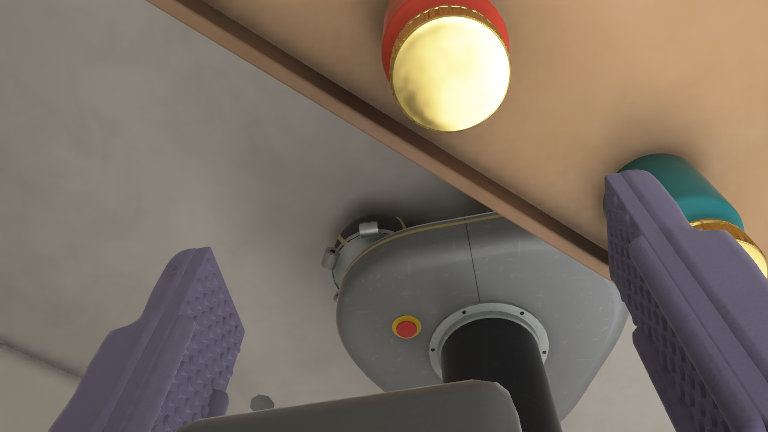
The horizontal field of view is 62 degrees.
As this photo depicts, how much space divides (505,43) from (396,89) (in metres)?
0.05

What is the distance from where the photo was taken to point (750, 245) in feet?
0.93

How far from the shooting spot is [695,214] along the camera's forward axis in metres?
0.30

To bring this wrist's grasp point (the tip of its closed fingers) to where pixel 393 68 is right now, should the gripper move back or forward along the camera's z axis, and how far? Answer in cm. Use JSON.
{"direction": "forward", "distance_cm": 9.0}

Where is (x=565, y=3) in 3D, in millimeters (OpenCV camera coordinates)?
(91, -106, 319)

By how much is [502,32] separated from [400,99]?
55mm

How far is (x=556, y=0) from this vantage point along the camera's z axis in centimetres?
31.8

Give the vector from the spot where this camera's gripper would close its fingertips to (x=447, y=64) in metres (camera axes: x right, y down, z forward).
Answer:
(0.018, -0.069, 0.088)

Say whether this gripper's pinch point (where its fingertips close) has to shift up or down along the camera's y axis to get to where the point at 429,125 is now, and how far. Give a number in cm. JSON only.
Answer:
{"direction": "up", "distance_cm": 4.7}

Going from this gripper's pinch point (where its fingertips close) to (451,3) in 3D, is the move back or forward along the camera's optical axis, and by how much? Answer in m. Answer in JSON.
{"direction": "forward", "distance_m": 0.101}

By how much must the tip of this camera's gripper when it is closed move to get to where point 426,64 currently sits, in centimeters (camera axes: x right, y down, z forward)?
(1.0, -6.9, 8.9)

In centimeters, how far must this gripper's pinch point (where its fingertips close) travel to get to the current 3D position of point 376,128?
17.9

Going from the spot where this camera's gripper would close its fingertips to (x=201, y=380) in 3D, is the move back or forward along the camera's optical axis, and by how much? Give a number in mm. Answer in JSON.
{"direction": "back", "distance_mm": 21}

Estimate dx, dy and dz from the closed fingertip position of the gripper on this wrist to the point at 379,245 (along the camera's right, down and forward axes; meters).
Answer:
(-0.014, 0.037, 0.880)

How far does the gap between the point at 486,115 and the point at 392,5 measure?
7.6 centimetres

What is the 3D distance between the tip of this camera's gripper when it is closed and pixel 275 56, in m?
0.19

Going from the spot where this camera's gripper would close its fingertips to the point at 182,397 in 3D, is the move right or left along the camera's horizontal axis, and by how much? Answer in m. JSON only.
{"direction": "left", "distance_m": 0.047}

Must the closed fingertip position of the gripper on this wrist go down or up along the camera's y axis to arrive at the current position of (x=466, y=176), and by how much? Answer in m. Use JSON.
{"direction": "up", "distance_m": 0.032}

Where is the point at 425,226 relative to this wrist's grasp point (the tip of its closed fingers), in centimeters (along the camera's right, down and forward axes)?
(6.1, 0.6, 87.5)

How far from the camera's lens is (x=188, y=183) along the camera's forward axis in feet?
3.97
